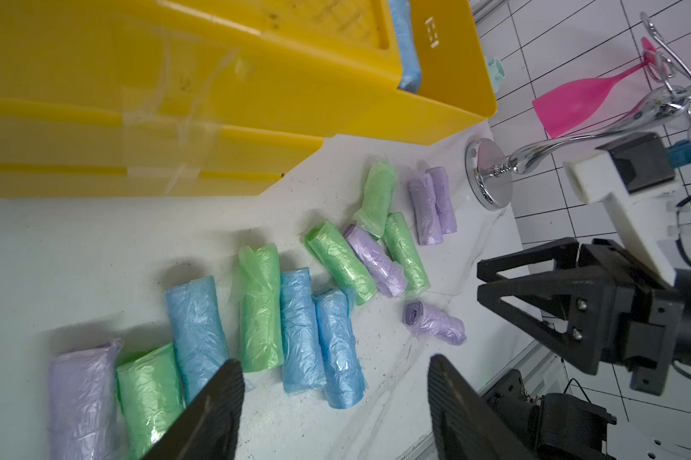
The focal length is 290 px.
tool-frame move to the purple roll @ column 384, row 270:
right by 7 cm, down by 15 cm, forward by 23 cm
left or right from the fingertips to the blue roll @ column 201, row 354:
left
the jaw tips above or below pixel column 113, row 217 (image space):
below
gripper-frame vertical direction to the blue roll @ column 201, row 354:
down
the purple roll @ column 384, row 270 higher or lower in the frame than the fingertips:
higher
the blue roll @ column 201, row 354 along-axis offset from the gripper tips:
10 cm
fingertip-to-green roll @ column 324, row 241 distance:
23 cm
